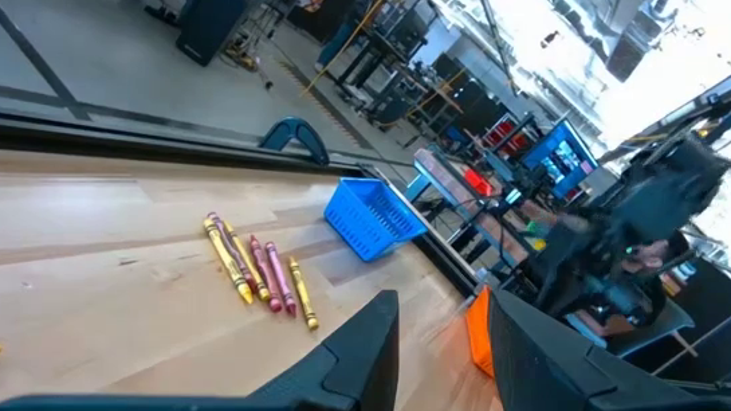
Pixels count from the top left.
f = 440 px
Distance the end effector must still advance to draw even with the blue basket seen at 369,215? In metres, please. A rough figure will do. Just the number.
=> 0.43
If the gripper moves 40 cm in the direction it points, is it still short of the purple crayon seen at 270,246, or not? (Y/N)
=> N.
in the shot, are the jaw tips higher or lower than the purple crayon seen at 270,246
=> Lower.
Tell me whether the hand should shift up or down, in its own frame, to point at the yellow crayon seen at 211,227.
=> down
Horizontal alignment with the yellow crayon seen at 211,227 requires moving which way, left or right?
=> left
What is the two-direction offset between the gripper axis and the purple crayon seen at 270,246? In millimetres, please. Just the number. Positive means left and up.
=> (146, -97)
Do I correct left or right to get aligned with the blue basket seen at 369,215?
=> left
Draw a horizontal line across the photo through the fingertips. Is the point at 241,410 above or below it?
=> Below.
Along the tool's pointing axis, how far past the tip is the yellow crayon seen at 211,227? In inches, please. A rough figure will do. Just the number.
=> 10
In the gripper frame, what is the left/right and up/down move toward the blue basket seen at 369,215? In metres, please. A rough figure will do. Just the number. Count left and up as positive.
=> (0.06, -0.11)
